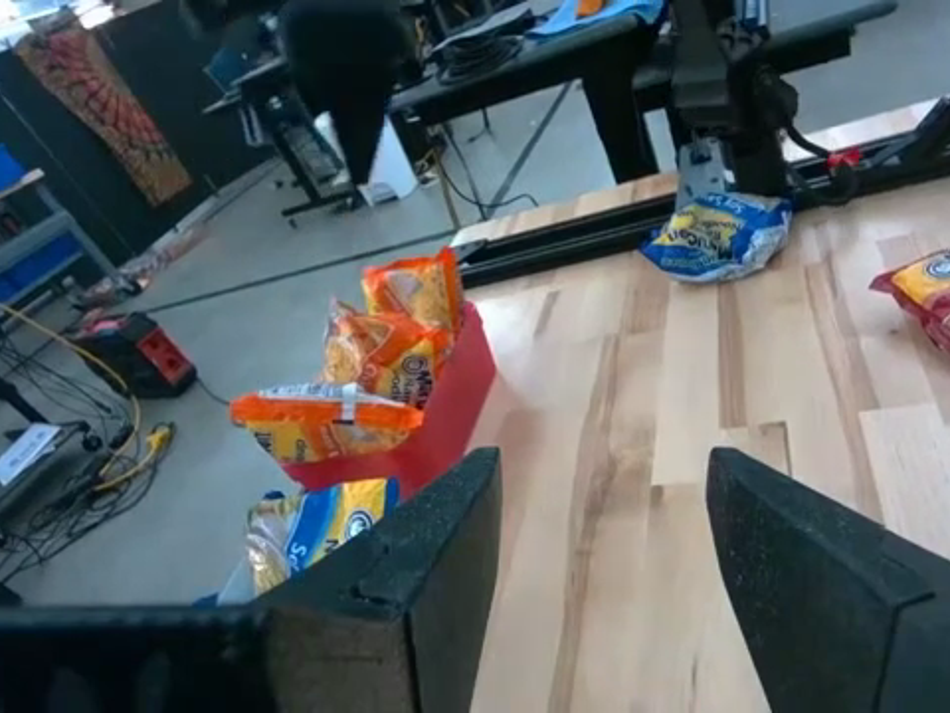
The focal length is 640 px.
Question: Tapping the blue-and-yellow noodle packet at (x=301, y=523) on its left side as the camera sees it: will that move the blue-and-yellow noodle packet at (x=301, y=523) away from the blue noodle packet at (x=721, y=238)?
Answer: no

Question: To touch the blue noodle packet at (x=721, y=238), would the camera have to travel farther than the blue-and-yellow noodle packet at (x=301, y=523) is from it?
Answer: yes

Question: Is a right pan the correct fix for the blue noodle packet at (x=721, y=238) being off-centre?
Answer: yes

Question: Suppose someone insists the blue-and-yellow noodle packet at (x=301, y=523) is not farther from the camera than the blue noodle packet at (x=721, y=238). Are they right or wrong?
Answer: right

